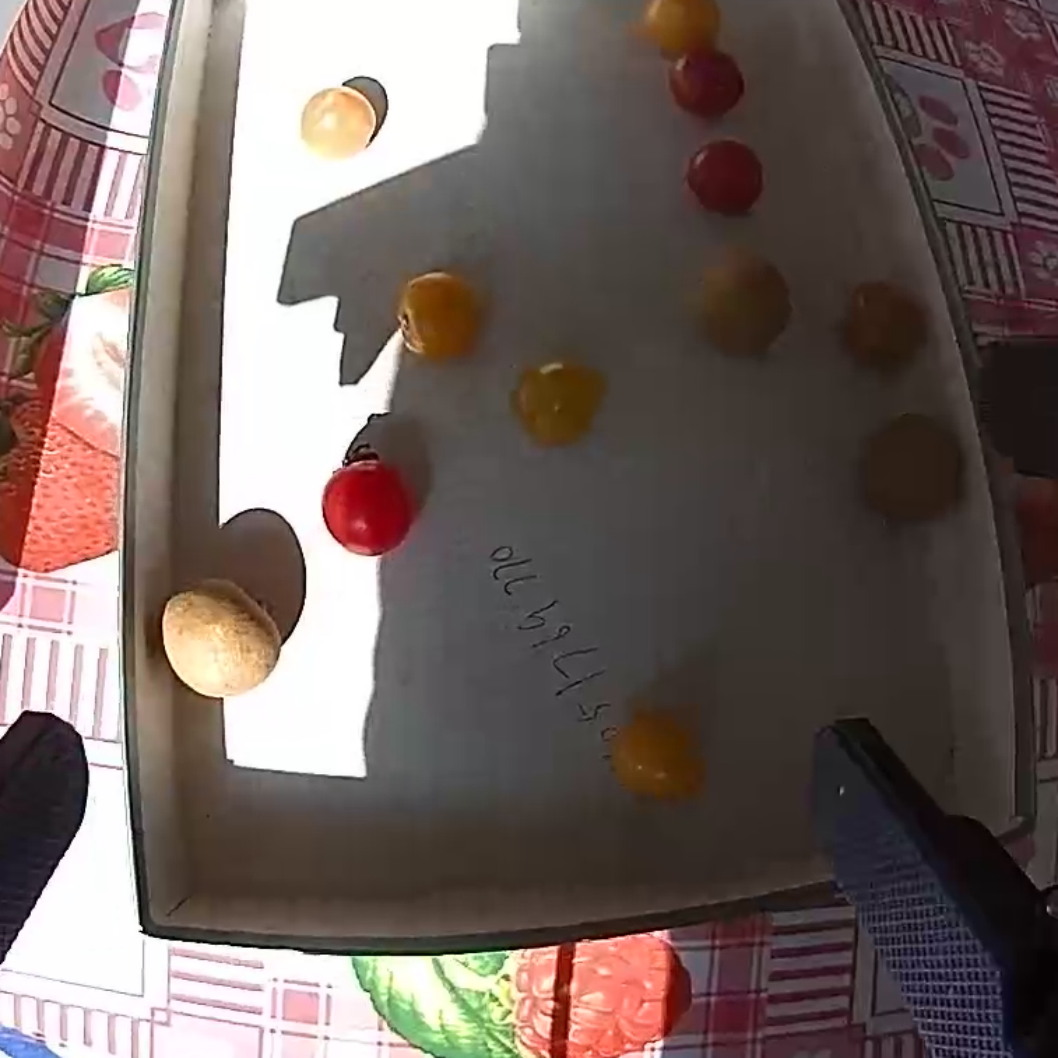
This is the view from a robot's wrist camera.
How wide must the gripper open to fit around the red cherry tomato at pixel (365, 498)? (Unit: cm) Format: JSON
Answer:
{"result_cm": 2.1}
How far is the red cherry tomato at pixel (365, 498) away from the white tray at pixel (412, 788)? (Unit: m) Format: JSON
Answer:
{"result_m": 0.070}
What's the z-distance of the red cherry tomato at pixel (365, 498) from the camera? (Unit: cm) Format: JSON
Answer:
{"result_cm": 19.8}
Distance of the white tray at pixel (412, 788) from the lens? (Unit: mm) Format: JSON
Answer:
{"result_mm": 196}
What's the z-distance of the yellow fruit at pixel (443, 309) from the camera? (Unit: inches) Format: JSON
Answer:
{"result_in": 8.2}
